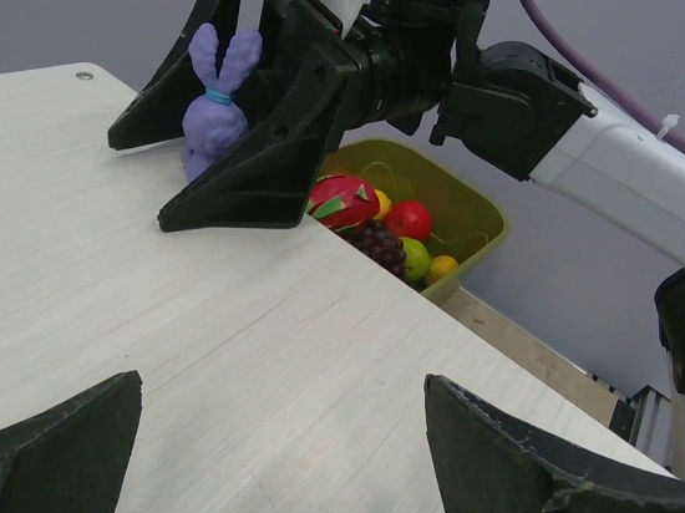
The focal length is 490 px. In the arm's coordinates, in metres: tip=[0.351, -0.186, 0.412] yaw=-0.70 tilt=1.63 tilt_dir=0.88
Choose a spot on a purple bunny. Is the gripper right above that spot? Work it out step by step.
Purple bunny: pixel (214, 123)
Going straight down, the gripper lands at: (255, 464)
Gap right in the picture ≈ -0.039 m
Gap up in the picture ≈ 0.162 m
Picture right, in the arm's axes = (cos(yaw), sin(yaw)) = (cos(-0.70), sin(-0.70)) = (0.765, -0.644)
Picture up, in the arm's axes = (-sin(yaw), cos(yaw)) = (0.644, 0.765)
Move = gap right × picture right + gap up × picture up = -0.039 × (0.765, -0.644) + 0.162 × (0.644, 0.765) = (0.074, 0.149) m
New position = tip + move = (0.351, -0.186) + (0.074, 0.149) = (0.425, -0.037) m
Distance to move = √(0.074² + 0.149²) = 0.166 m
Lined up (within 0.02 m)? 0.166 ≥ 0.02, so no
